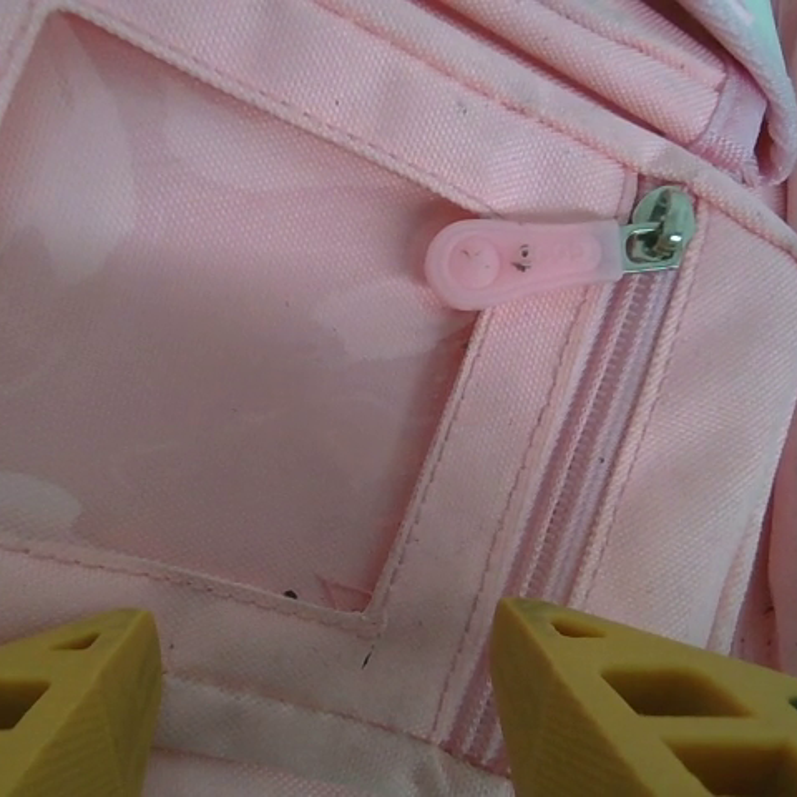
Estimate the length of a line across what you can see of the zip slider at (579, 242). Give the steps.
Actual span ~ 4.7 cm
Opposite edges: (425, 274), (694, 220)
Span in the image = sqrt((694 - 425)**2 + (274 - 220)**2) = 274 px
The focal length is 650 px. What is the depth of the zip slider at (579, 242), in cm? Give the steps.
Depth = focal length * actual span / span in the image = 650 * 4.7 / 274 = 11.1 cm
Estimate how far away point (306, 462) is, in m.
0.109
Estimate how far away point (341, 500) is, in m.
0.110
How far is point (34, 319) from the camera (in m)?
0.098
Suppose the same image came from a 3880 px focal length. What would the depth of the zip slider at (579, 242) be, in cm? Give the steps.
Depth = focal length * actual span / span in the image = 3880 * 4.7 / 274 = 66.6 cm
